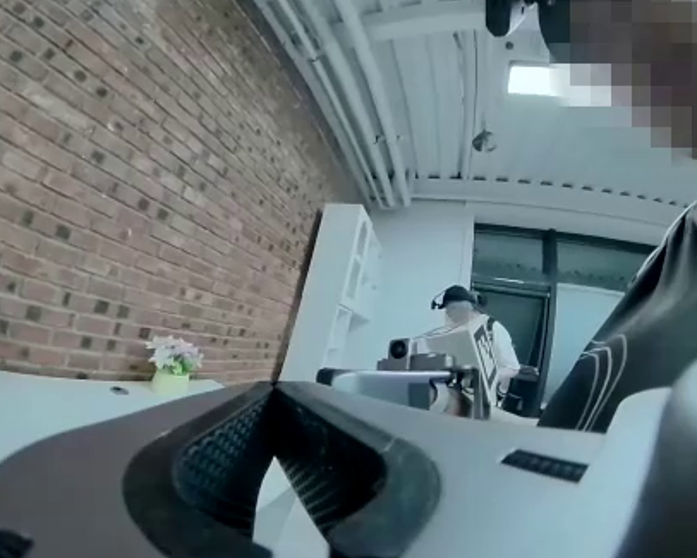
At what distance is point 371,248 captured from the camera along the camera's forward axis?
2.15 m

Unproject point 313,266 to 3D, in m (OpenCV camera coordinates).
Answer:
(-0.224, -0.077, 1.674)

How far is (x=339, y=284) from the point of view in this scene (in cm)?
161.2

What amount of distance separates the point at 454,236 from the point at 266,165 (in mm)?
2204

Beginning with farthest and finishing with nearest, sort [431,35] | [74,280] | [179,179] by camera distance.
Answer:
[431,35] > [179,179] > [74,280]

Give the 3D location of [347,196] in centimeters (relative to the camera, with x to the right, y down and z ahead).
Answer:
(1.0, -75.3, 233.6)

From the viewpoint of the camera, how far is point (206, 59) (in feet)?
2.34

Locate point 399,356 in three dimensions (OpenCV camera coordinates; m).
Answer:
(0.051, 0.075, 0.258)

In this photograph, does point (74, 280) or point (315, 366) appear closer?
point (74, 280)

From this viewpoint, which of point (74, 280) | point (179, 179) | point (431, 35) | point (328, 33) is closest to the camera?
point (74, 280)

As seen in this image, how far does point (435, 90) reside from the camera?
176.2 cm

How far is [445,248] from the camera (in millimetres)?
2760

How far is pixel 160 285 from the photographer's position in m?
0.75

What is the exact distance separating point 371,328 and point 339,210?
1.33 m

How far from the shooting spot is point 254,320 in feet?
4.33

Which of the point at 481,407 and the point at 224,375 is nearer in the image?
the point at 481,407

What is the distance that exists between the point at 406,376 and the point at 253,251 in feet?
3.86

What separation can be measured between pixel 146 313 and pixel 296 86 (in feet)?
4.96

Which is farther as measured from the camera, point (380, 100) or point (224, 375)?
point (380, 100)

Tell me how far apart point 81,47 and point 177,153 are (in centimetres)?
47.7

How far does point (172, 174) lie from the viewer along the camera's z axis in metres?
0.71

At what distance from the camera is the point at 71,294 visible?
459 mm

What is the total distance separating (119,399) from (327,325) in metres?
1.16
